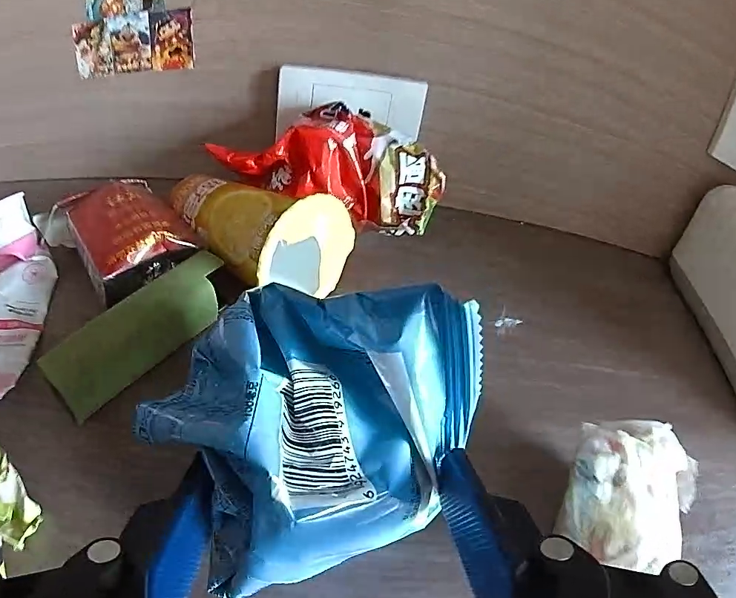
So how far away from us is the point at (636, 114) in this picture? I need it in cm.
~24.5 cm
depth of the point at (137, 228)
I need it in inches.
~7.2 in
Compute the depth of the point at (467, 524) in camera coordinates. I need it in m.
~0.090 m
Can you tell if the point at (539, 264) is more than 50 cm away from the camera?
no
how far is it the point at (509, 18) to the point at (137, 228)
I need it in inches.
~8.9 in
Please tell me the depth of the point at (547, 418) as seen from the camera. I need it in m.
~0.185 m
